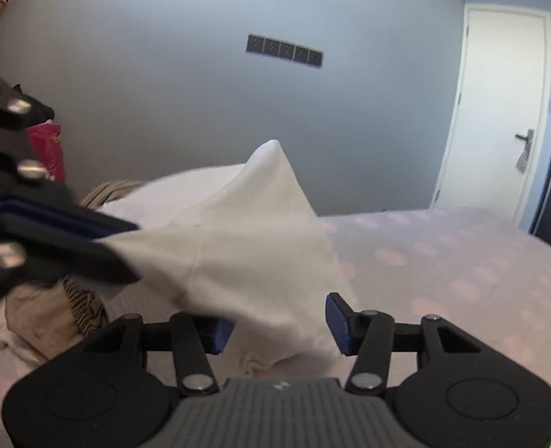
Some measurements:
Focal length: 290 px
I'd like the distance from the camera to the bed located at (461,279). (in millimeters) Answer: 526 mm
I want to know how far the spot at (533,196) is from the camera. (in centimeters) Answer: 155.9 cm
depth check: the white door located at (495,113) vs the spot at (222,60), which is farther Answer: the white door located at (495,113)
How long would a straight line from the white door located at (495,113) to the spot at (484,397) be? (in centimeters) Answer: 261.4 cm
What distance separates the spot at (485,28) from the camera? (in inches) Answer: 62.2 in
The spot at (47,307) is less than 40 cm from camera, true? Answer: yes
